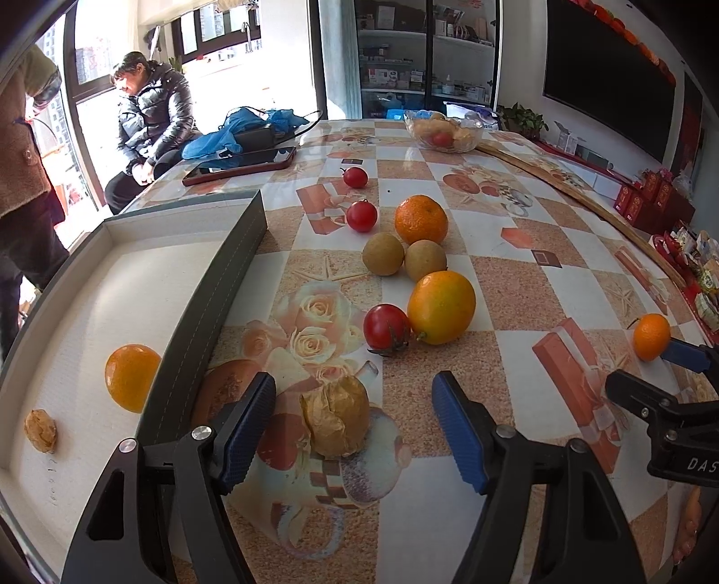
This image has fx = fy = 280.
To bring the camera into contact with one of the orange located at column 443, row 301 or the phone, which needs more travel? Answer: The phone
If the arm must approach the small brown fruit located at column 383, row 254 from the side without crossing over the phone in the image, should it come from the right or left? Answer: Right
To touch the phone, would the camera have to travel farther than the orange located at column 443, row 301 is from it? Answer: Yes
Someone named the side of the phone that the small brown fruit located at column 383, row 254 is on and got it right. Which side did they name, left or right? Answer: Right
